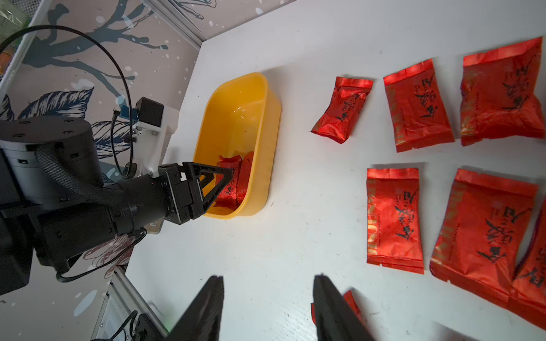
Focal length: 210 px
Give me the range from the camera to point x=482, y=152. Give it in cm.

22.2

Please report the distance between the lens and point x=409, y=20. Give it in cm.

30.2

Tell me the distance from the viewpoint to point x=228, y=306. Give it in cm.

34.6

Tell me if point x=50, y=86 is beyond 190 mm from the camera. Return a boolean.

true

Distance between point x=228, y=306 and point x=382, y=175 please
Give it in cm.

30.7

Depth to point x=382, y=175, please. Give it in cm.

25.9

